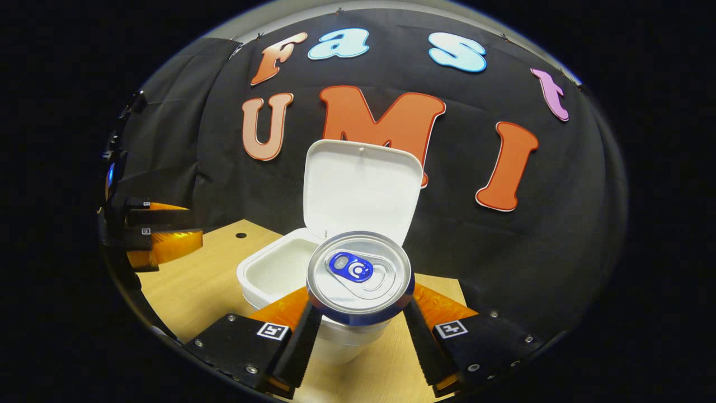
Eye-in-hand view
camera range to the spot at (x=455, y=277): 574 mm
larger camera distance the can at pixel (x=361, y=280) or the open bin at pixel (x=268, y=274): The open bin
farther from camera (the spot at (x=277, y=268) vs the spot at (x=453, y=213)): The spot at (x=453, y=213)
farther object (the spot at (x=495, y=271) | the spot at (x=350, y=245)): The spot at (x=495, y=271)
